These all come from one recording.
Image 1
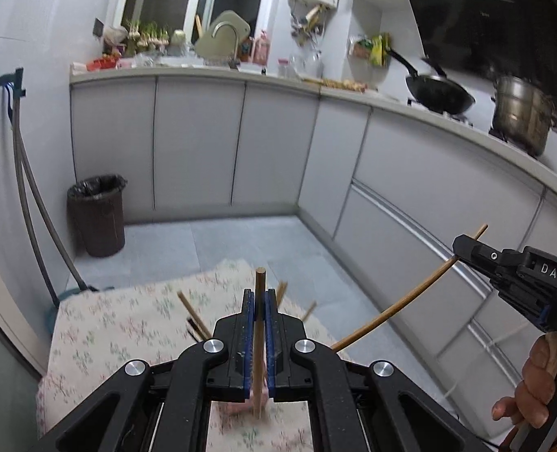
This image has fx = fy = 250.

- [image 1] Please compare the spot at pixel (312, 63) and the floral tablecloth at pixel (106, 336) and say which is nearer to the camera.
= floral tablecloth at pixel (106, 336)
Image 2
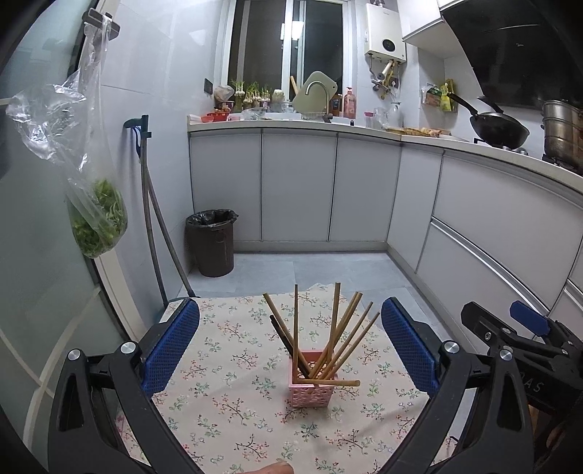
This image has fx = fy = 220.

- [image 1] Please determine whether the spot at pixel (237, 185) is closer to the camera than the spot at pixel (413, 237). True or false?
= False.
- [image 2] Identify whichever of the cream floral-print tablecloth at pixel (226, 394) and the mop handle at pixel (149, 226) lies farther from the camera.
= mop handle
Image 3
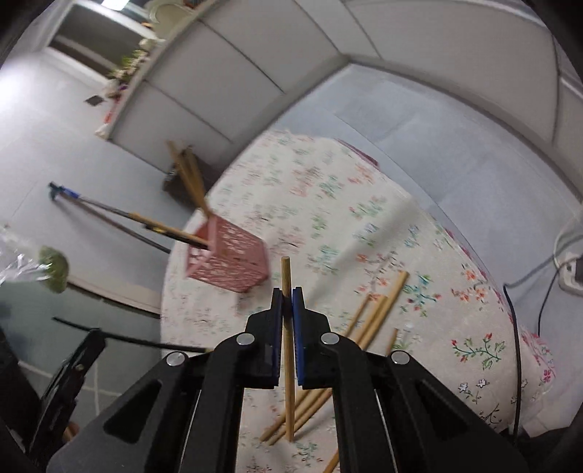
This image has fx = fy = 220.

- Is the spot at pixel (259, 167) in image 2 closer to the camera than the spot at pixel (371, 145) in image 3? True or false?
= False.
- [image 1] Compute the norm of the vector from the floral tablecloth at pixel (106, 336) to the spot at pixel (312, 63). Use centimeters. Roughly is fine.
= 181
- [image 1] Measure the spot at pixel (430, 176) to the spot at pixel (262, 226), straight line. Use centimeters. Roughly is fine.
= 91
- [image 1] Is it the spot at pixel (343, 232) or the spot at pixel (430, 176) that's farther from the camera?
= spot at pixel (343, 232)
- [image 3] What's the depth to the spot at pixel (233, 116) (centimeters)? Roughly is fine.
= 105
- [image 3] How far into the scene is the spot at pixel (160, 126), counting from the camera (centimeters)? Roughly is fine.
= 95
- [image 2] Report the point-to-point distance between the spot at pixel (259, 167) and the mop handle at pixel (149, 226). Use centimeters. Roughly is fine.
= 70
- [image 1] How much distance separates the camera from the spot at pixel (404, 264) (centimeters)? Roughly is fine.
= 82
